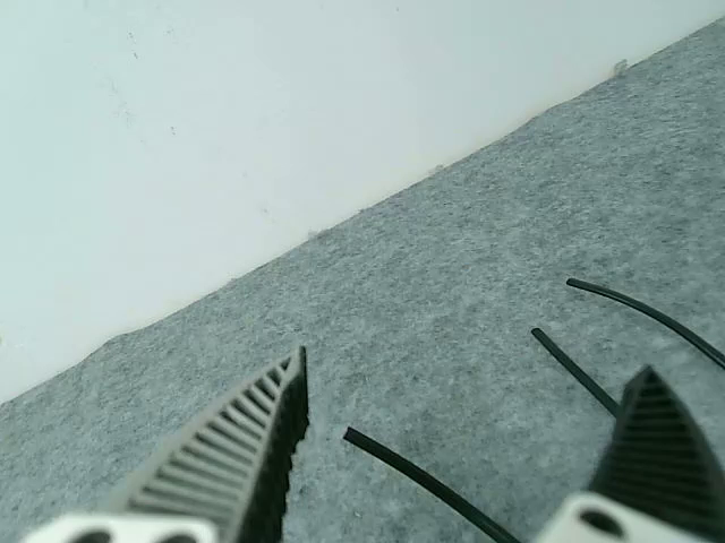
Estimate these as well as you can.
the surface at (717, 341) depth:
21.7 cm
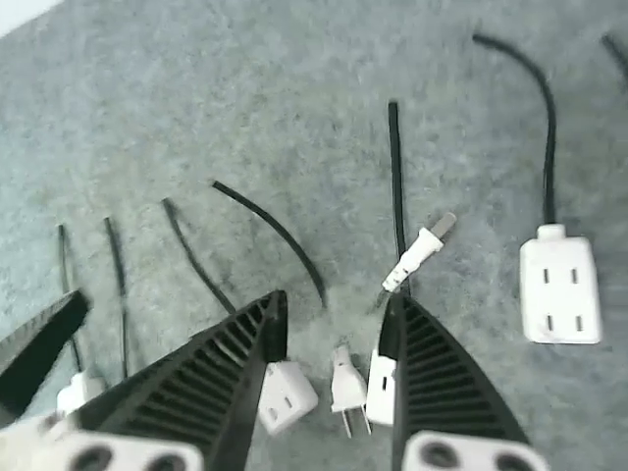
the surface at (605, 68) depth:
23.0 cm
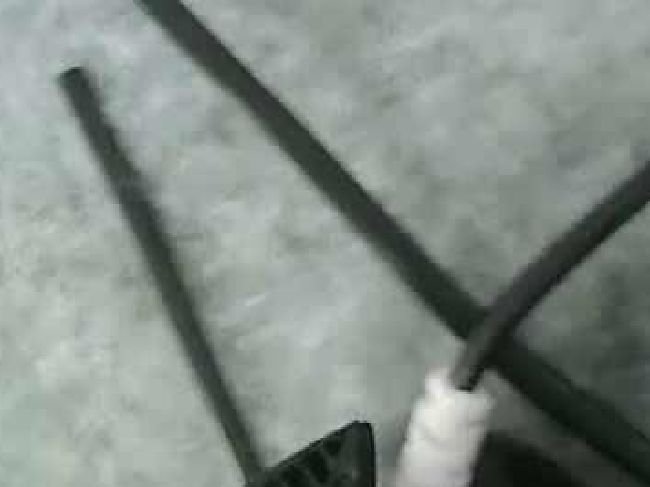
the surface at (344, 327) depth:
13.4 cm
